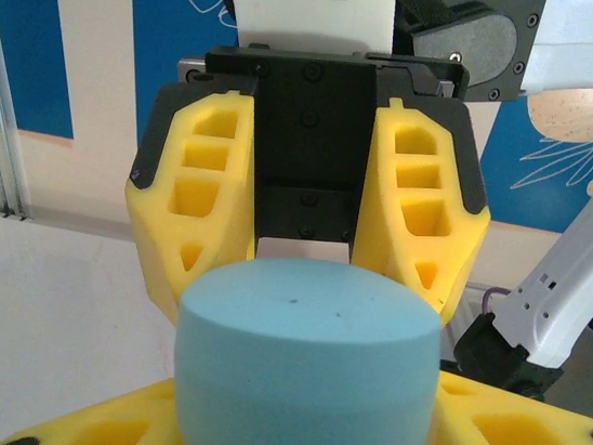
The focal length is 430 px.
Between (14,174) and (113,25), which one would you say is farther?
(14,174)

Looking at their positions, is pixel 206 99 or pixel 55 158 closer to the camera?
pixel 206 99

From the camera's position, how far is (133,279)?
0.623 metres

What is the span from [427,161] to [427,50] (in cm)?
10.8

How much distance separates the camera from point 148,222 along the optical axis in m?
0.091

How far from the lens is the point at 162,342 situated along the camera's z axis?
1.730 feet

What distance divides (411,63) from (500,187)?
589mm

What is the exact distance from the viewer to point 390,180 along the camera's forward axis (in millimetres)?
99

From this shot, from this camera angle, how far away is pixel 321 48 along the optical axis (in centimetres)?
14.7

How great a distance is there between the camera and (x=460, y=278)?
0.091 metres

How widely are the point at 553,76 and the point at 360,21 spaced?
5.82 inches

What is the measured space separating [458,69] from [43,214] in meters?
0.841

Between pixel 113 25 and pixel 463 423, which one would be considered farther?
pixel 113 25

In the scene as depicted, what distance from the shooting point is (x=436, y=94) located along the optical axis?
11.9 centimetres

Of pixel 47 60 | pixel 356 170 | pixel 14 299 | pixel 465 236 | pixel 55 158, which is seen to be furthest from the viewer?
pixel 55 158

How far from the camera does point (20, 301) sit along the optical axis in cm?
55.3

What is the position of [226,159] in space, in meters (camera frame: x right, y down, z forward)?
(-0.017, -0.015, 0.106)

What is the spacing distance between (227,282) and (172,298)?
2.0cm

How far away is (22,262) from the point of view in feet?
2.042

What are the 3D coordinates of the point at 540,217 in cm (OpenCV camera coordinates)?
(39.0, -0.9, 66.6)

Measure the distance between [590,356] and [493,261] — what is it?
196 millimetres

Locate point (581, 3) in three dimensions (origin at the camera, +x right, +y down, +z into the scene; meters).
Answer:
(0.144, -0.110, 0.212)

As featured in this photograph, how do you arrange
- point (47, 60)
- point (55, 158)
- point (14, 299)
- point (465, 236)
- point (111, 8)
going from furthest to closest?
point (55, 158) → point (47, 60) → point (111, 8) → point (14, 299) → point (465, 236)
